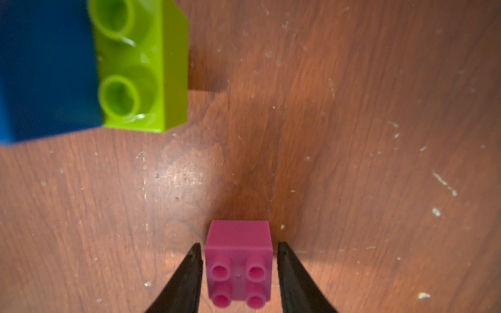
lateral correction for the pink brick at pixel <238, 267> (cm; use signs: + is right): -0.2
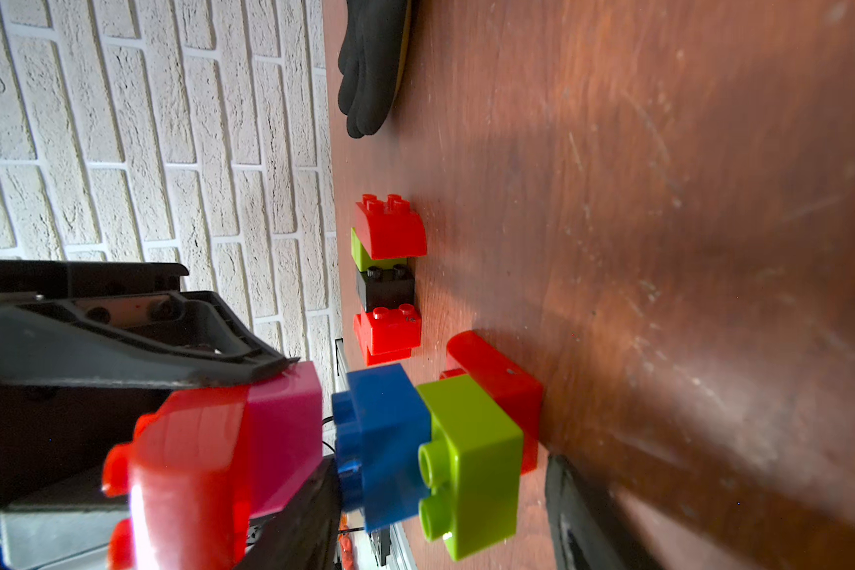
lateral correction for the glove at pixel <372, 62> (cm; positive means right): -4.0
